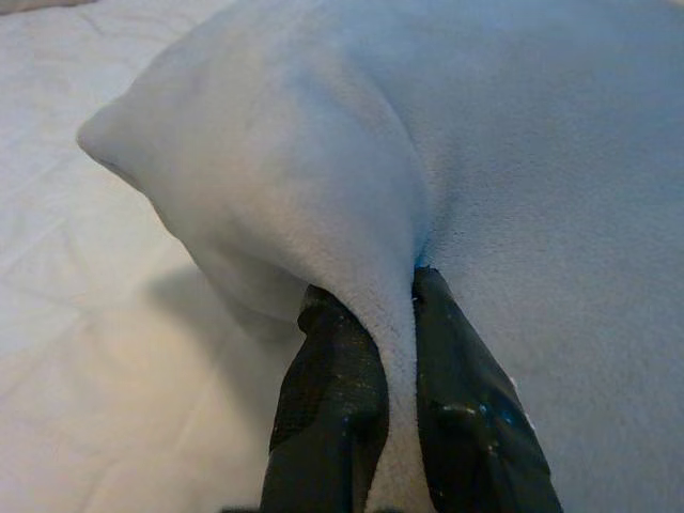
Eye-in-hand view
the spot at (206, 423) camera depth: 28.8 cm.
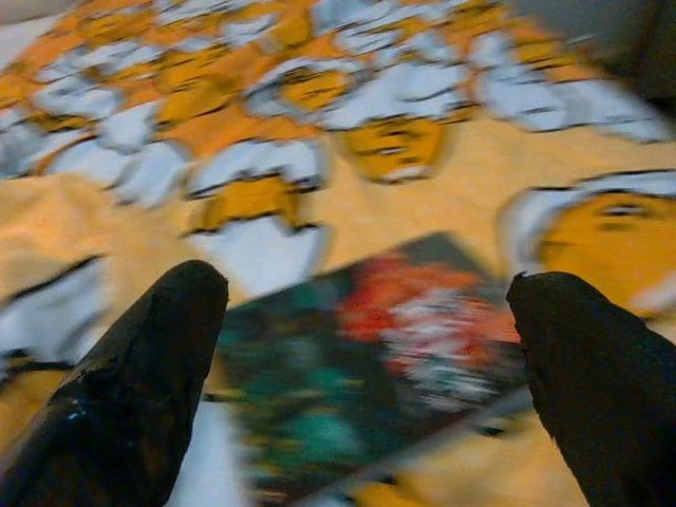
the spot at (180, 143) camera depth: 46.8 cm.
